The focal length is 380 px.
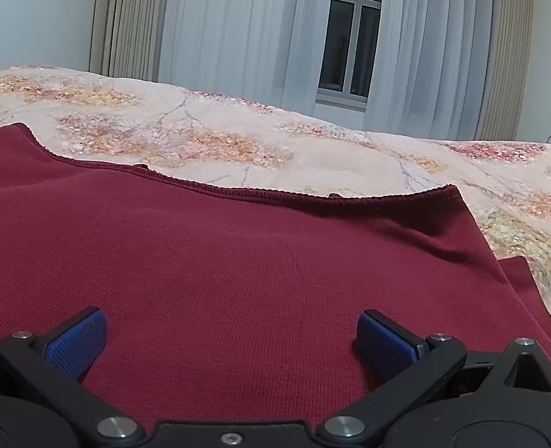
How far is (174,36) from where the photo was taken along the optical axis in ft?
8.100

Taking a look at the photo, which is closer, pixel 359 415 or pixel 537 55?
pixel 359 415

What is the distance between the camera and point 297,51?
8.190 feet

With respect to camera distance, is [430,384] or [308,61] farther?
[308,61]

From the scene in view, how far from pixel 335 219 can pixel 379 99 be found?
2.541 meters

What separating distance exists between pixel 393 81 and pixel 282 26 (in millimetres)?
856

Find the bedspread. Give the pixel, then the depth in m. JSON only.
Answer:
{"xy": [331, 145], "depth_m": 0.528}

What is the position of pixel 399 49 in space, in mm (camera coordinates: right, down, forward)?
(900, -1212, 2436)

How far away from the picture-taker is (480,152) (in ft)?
2.485

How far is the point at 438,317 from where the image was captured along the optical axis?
0.170m

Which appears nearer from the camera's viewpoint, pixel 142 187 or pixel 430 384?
pixel 430 384

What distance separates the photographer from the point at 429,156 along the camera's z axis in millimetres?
659

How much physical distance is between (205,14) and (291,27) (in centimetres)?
60.7

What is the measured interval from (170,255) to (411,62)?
2.745 meters

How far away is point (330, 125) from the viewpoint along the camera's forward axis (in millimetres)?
670

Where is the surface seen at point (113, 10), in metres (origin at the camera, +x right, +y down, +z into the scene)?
(-1.142, -1.567, 2.336)

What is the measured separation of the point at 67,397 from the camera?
0.061 m

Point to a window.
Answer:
(352, 41)

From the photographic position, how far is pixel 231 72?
8.393 ft
